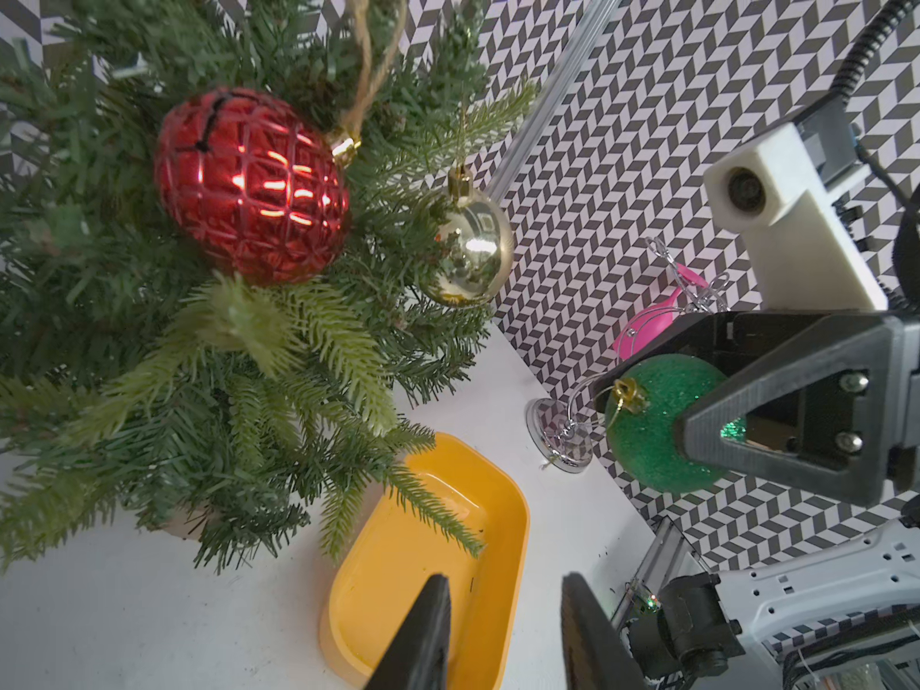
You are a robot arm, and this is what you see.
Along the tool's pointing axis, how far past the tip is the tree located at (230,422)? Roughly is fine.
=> 9 cm along the approach axis.
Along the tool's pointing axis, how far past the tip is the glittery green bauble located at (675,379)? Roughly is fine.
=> 7 cm along the approach axis.
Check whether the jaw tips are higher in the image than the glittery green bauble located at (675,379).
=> No.
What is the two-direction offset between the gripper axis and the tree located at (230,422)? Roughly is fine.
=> Move 12 cm left and 2 cm down.
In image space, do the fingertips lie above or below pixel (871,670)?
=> The fingertips appear above pixel (871,670) in the photo.
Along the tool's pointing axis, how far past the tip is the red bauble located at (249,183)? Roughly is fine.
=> 6 cm along the approach axis.
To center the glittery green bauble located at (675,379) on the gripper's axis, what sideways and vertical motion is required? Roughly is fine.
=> Shift it 8 cm right and 1 cm up.
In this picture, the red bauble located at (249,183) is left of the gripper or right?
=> The answer is left.
